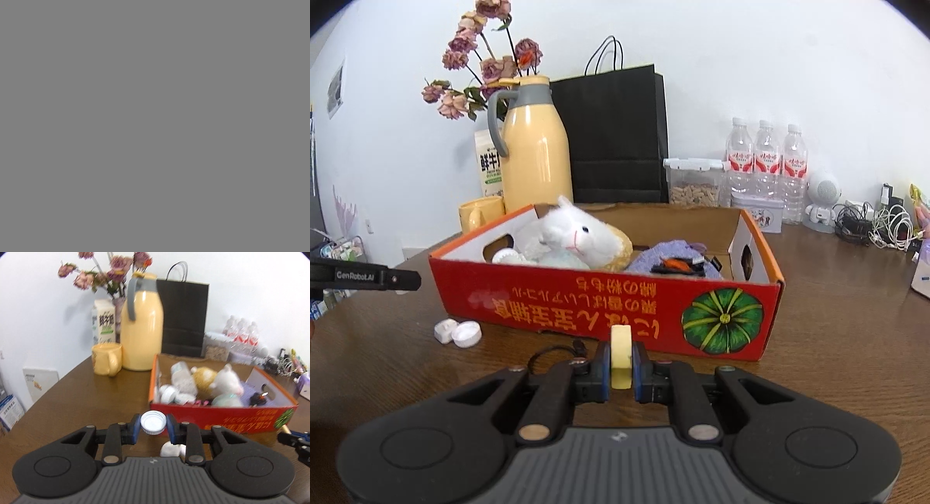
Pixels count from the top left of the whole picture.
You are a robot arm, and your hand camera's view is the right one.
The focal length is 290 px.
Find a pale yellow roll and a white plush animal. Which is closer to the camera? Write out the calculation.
Pale yellow roll: at (621, 354), depth ≈ 11.6 cm
White plush animal: at (577, 237), depth ≈ 25.3 cm
Depths: 11.6 < 25.3
Closer: pale yellow roll
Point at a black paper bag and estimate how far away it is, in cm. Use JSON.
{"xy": [617, 135], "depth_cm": 53.7}
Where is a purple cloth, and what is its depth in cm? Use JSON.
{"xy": [673, 250], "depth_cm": 32.1}
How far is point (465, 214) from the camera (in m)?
0.483
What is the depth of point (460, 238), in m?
0.301
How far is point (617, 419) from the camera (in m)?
0.170
